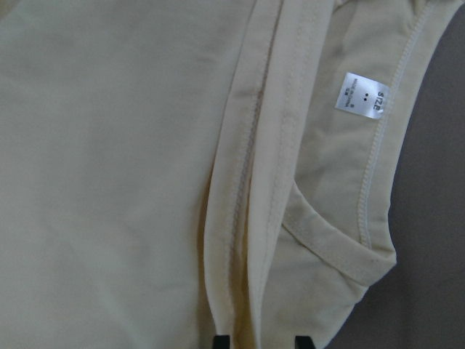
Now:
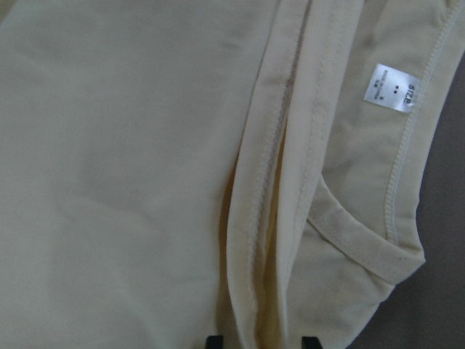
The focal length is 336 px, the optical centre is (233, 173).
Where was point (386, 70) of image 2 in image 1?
[356, 78]
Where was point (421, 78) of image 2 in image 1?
[390, 85]
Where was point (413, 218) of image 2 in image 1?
[385, 221]
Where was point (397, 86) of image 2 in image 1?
[366, 94]
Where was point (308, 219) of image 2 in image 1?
[283, 225]
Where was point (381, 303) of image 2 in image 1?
[356, 304]
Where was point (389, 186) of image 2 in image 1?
[362, 191]
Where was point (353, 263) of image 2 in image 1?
[328, 266]
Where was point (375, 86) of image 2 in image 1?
[345, 94]
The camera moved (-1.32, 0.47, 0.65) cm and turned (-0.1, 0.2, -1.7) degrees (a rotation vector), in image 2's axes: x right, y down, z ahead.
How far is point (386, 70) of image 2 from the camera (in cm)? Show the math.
Match in image 1: (356, 78)
Lens distortion: small
With the camera's turn undone = (356, 78) rotated by (0.1, -0.2, 1.7) degrees = (358, 81)
Disparity in x = 358 − 386 = -28 px
Pixels from centre = 358 − 233 = 125 px
Depth = (focal length × move right − pixels from centre × move ahead) ÷ disparity = (336 × (-1.32) − 125 × 0.65) ÷ (-28) = (-443.52 − 81.25) ÷ (-28) = -524.77 ÷ (-28) = 18.7 cm
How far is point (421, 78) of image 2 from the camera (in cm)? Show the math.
Match in image 1: (390, 85)
Lens distortion: small
With the camera's turn undone = (390, 85) rotated by (0.1, -0.2, 1.7) degrees = (391, 89)
Disparity in x = 391 − 421 = -30 px
Pixels from centre = 391 − 233 = 158 px
Depth = (focal length × move right − pixels from centre × move ahead) ÷ disparity = (336 × (-1.32) − 158 × 0.65) ÷ (-30) = (-443.52 − 102.7) ÷ (-30) = -546.22 ÷ (-30) = 18.2 cm
